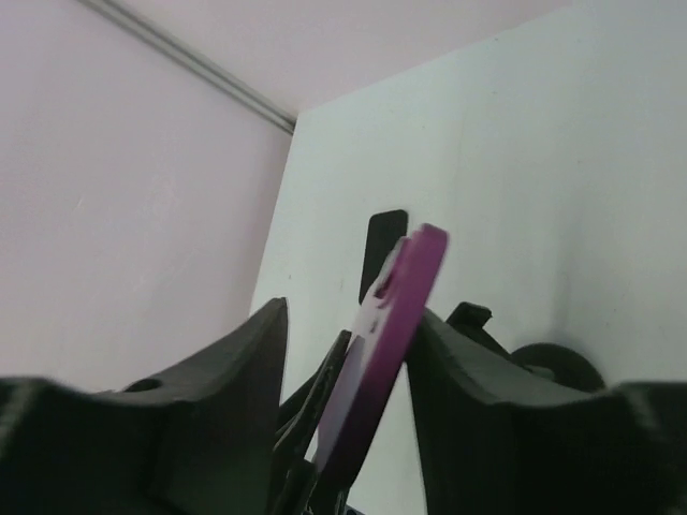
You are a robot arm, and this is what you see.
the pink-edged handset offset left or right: 0.012 meters to the right
